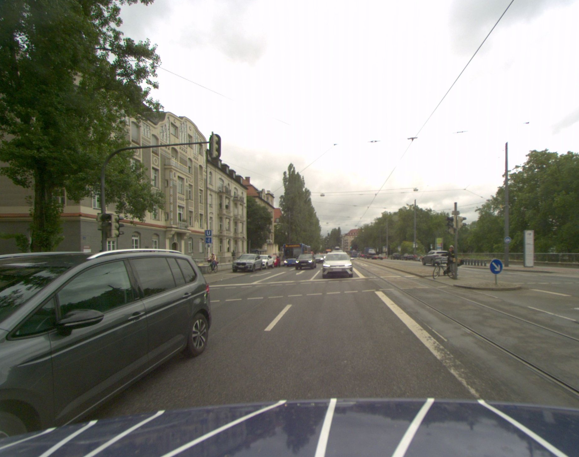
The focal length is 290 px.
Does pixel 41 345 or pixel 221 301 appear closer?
pixel 41 345

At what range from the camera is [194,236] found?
44.2 m

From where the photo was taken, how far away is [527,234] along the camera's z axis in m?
22.2

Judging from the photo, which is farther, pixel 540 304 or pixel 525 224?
pixel 525 224

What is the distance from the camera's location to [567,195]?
42.0 meters

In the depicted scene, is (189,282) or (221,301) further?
(221,301)

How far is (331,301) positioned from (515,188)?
75233 mm

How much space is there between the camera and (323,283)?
14715mm

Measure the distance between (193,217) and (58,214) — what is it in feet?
97.9

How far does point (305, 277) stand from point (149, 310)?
605 inches

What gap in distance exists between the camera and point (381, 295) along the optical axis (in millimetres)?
9810

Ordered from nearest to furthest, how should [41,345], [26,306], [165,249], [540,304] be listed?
[41,345] → [26,306] → [540,304] → [165,249]

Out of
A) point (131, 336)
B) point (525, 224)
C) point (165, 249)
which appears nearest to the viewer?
point (131, 336)

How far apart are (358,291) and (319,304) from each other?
276 centimetres

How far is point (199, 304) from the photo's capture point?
477 cm

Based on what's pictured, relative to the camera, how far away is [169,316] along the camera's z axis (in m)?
3.90

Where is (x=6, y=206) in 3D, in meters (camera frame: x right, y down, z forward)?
(-22.18, -1.50, 27.21)

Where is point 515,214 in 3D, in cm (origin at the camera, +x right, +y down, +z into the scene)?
(4924, -316, 5608)

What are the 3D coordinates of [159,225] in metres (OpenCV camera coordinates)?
(-14.49, -0.15, 36.11)

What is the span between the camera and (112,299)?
350cm

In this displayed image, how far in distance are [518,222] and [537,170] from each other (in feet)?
39.1

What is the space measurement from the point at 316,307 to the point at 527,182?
2827 inches

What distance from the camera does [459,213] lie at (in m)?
13.0
